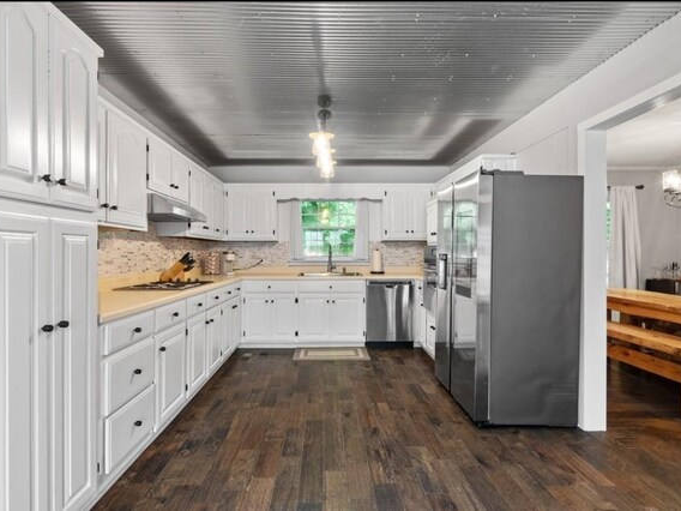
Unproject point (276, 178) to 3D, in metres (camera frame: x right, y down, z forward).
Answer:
(-0.91, -1.09, 5.82)

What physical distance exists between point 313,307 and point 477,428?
264cm

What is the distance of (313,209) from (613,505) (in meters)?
4.62

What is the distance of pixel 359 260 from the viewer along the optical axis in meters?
5.90

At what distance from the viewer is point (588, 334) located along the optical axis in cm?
287

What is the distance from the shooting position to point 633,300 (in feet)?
13.3

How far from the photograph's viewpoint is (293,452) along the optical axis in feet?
8.13

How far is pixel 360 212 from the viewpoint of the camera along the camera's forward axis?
589 cm

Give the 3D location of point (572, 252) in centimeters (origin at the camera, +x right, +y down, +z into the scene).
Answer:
(158, -2, 287)

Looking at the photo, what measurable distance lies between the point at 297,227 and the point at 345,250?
757mm

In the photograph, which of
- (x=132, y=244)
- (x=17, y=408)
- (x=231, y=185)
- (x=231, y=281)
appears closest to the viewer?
(x=17, y=408)

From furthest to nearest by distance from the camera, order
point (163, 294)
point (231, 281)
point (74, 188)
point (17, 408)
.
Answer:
point (231, 281) > point (163, 294) > point (74, 188) > point (17, 408)

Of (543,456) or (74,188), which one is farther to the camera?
(543,456)

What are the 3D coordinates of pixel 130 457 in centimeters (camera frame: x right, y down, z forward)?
(-117, 112, 226)

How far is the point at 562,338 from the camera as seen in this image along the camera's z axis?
286cm

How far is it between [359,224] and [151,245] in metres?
2.88

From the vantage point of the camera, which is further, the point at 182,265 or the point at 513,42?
the point at 182,265

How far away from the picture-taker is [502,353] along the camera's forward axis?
2.85 meters

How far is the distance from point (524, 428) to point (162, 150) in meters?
3.44

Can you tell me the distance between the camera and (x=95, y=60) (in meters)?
1.85

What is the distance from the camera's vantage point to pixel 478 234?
2.90 metres

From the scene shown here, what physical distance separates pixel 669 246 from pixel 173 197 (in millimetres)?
6999

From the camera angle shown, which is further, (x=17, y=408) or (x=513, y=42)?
(x=513, y=42)
